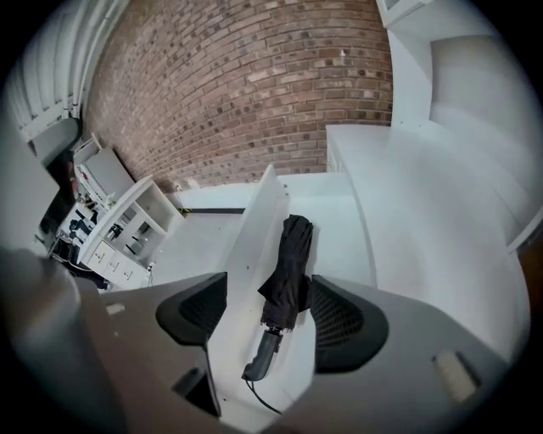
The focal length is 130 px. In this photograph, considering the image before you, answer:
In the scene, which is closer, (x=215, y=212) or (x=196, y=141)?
(x=196, y=141)

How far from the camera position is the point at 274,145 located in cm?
79.4

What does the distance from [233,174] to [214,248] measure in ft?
2.236

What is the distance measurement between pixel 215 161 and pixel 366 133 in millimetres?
1037

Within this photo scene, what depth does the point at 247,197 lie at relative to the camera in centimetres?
118.5

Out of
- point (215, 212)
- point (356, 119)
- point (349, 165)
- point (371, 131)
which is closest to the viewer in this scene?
point (349, 165)

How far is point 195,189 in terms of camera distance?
1301mm

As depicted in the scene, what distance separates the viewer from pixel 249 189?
111.3 cm

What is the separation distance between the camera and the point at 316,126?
2.108 feet

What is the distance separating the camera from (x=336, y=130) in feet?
1.484

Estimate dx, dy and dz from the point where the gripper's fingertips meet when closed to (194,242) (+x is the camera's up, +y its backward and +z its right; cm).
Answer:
(-25.4, -106.4, -74.4)

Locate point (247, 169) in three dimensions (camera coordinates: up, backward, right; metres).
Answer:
(0.346, -0.982, -0.174)

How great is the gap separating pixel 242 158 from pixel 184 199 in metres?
1.062

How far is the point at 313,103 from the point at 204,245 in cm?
137.5

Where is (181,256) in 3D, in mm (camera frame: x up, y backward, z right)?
(-439, -1099, -869)

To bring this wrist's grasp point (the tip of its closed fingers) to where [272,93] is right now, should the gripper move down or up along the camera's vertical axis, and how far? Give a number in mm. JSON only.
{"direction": "up", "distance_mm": 712}

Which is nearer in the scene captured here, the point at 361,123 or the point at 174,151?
the point at 361,123

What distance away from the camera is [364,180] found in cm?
23.5

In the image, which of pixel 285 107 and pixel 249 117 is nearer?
pixel 285 107

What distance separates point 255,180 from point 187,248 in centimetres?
96.2

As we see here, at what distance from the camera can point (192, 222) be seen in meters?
1.372

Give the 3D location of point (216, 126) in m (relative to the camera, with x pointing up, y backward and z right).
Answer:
(0.602, -0.764, -0.367)

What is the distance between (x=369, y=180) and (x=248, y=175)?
917mm

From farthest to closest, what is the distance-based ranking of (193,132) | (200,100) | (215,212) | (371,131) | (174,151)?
(215,212) > (174,151) > (193,132) > (200,100) > (371,131)

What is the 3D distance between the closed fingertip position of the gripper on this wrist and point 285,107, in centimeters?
82.4

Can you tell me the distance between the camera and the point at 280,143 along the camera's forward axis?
77.6 cm

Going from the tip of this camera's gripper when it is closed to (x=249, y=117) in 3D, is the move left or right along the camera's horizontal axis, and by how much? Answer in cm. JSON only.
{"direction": "left", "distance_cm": 11.9}
